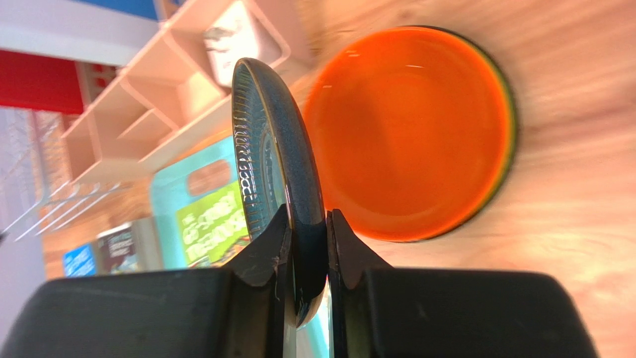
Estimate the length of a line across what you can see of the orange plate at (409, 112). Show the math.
Real size ~ 14.6 cm
Edge pixels: (388, 30), (438, 235)
Size in the image = sqrt((438 - 388)**2 + (235 - 30)**2) = 211 px
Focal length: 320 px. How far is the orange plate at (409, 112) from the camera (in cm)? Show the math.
Depth = focal length * real size / size in the image = 320 * 14.6 / 211 = 22.1 cm
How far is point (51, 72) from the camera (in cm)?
35.7
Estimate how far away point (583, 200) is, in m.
0.19
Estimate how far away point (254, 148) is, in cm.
20.9
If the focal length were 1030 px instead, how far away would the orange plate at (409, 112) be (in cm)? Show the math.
Depth = focal length * real size / size in the image = 1030 * 14.6 / 211 = 71.3 cm
